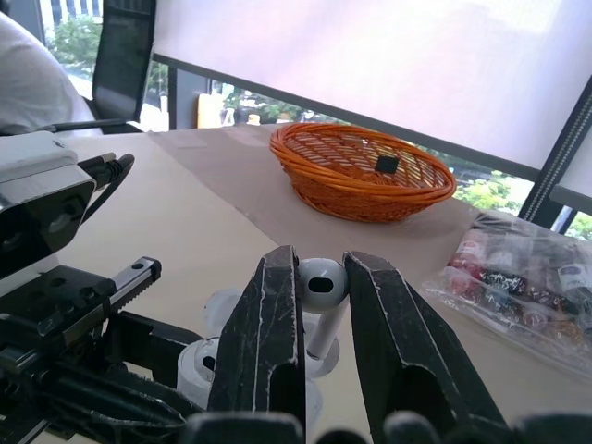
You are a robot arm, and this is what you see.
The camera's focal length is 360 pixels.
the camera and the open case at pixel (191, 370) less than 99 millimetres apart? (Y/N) N
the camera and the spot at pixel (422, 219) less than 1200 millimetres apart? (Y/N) Y
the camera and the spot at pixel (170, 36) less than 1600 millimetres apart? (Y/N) Y
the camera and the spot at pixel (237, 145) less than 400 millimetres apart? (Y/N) N
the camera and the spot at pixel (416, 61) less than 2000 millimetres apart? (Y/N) Y
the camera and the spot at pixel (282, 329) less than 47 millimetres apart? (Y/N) N
